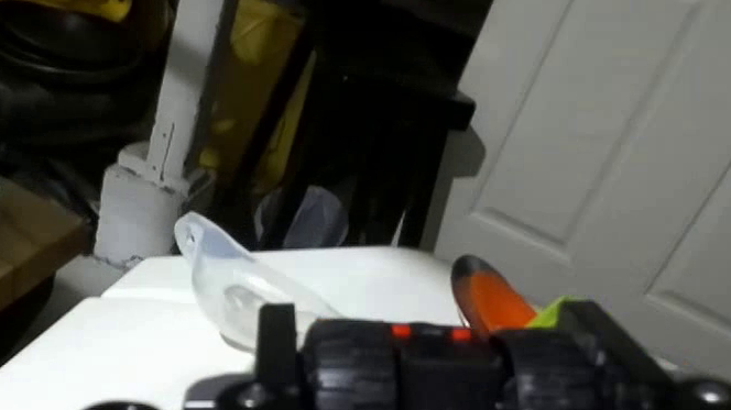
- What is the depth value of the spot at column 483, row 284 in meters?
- 0.37 m
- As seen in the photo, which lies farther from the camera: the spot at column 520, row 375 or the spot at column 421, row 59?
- the spot at column 421, row 59
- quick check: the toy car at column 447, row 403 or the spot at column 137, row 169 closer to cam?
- the toy car at column 447, row 403
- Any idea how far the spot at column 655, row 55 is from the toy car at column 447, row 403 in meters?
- 1.38 m
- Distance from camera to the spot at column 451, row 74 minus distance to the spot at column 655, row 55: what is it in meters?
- 0.38 m
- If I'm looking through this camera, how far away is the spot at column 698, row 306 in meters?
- 1.42 m
